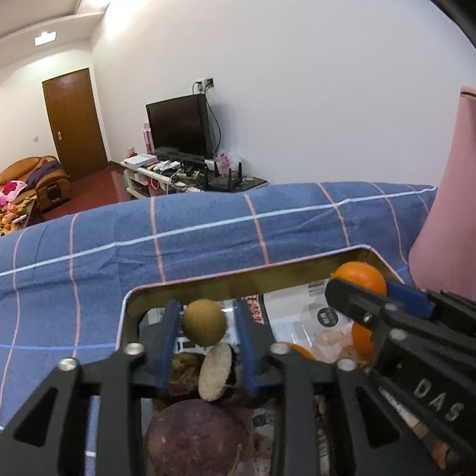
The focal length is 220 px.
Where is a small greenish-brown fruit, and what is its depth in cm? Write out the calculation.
Pixel: (204, 321)
Opposite edges: (196, 299), (211, 346)
Size in the image = √((211 − 196)² + (346 − 299)²) = 49 px
True size ≈ 2.4 cm
Depth = focal length × true size / size in the image = 220 × 2.4 / 49 = 10.8 cm
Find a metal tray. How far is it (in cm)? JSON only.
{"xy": [125, 318], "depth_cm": 12.9}
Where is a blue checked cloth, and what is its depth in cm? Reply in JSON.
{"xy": [214, 233], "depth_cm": 19.0}
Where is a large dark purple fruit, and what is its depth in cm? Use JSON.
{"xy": [196, 437], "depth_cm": 6.8}
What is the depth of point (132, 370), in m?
0.07
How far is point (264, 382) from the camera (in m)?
0.06
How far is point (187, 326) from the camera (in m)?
0.10
